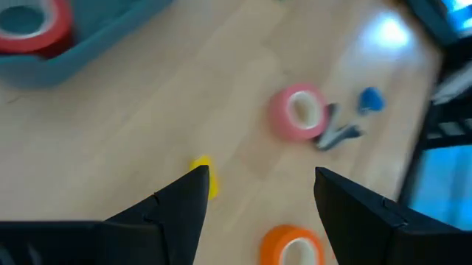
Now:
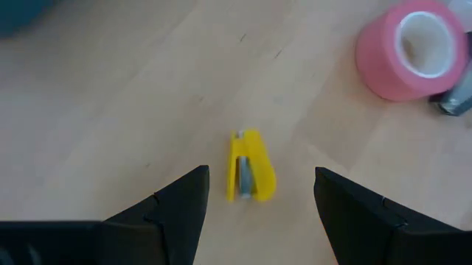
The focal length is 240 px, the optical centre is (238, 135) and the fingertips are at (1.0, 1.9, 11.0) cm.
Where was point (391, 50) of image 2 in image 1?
[286, 111]
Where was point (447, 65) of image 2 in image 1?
[316, 122]
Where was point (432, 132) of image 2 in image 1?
[312, 160]
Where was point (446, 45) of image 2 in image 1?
[316, 111]
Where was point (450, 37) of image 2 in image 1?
[319, 107]
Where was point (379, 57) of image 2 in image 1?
[280, 115]
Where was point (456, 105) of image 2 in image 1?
[323, 145]
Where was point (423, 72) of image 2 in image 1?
[306, 125]
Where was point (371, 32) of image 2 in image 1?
[277, 99]
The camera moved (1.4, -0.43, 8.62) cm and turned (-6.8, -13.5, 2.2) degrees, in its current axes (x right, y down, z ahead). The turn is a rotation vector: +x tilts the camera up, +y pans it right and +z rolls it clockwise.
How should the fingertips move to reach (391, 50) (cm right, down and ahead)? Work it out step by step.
In image 1: (286, 111)
Lens distortion: small
Corrected for the turn = (286, 111) rotated by (6.8, 13.5, -2.2) degrees = (349, 75)
Parallax in x = 349 − 391 = -42 px
Pixels from centre = 349 − 238 = 111 px
Depth = (focal length × move right − pixels from centre × move ahead) / parallax = (240 × 1.4 − 111 × 8.62) / (-42) = (336 − 956.82) / (-42) = -620.82 / (-42) = 14.8 cm
Right of the camera ≈ 9.6 cm
Down from the camera ≈ -5.3 cm
From the fingertips = (right, down, depth) − fingertips = (9.6, -5.3, 14.8) − (1.0, 1.9, 11.0) = (8.6, -7.2, 3.8) cm
Would closing now pinch that exact spot? no
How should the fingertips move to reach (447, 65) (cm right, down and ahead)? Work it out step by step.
In image 1: (316, 122)
Lens distortion: small
Corrected for the turn = (316, 122) rotated by (6.8, 13.5, -2.2) degrees = (386, 85)
Parallax in x = 386 − 447 = -61 px
Pixels from centre = 386 − 238 = 148 px
Depth = (focal length × move right − pixels from centre × move ahead) / parallax = (240 × 1.4 − 148 × 8.62) / (-61) = (336 − 1275.76) / (-61) = -939.76 / (-61) = 15.4 cm
Right of the camera ≈ 13.6 cm
Down from the camera ≈ -4.6 cm
From the fingertips = (right, down, depth) − fingertips = (13.6, -4.6, 15.4) − (1.0, 1.9, 11.0) = (12.6, -6.5, 4.4) cm
Would closing now pinch that exact spot? no
